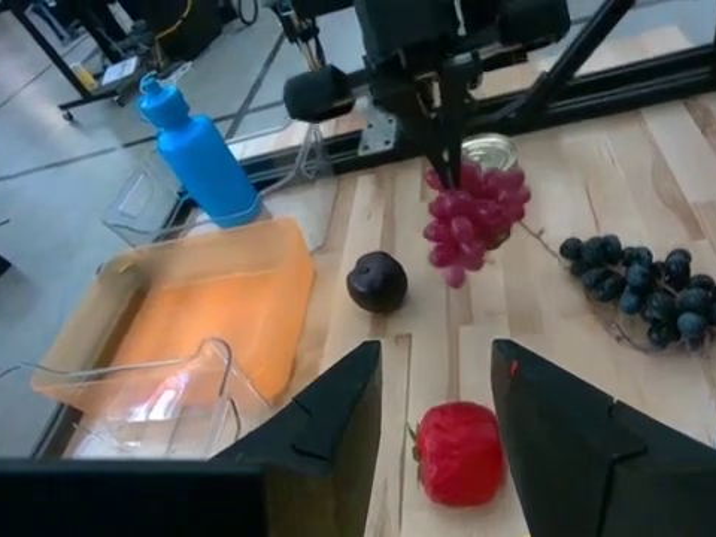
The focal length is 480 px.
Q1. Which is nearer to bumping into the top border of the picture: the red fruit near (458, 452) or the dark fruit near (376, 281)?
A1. The dark fruit.

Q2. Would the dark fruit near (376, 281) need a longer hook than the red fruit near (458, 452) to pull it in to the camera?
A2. Yes.

